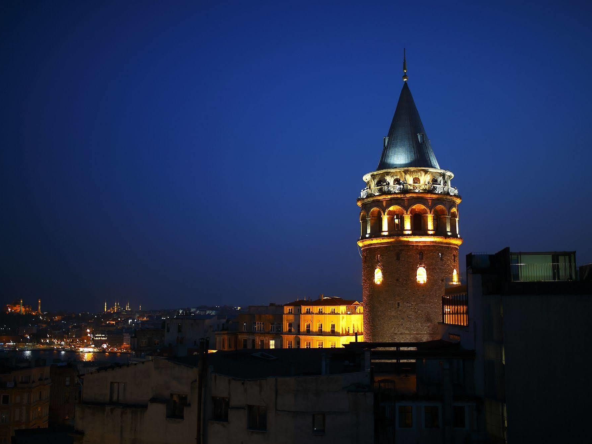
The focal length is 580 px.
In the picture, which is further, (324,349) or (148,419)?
(324,349)

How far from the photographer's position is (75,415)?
90.7 feet

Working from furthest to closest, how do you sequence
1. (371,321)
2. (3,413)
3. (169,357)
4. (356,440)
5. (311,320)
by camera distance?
(311,320), (3,413), (371,321), (169,357), (356,440)

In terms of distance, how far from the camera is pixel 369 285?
42357 mm

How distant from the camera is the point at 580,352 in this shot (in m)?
25.1

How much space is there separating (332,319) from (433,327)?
85.8ft

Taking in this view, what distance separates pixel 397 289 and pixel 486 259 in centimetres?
1189

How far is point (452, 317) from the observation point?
3590cm

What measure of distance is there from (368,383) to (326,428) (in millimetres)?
2498

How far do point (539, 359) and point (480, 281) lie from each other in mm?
4804

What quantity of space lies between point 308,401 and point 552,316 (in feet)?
36.9

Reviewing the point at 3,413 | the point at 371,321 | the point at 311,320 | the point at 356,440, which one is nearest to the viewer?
the point at 356,440

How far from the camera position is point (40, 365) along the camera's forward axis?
61274mm

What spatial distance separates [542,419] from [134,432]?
17.8 meters

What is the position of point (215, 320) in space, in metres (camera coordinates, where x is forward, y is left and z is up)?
(72.97, 10.10, -12.31)

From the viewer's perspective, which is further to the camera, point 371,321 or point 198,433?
point 371,321

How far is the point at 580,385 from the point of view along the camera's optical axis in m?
24.9

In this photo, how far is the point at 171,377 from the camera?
26267 mm

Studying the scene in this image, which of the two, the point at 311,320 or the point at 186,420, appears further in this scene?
the point at 311,320

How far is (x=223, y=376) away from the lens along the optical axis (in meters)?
25.3

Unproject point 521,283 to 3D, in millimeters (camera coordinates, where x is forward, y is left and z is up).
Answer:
(25979, -9998, -2732)

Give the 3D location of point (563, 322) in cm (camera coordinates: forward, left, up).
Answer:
(2536, -1158, -436)

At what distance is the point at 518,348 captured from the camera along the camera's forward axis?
83.0 feet
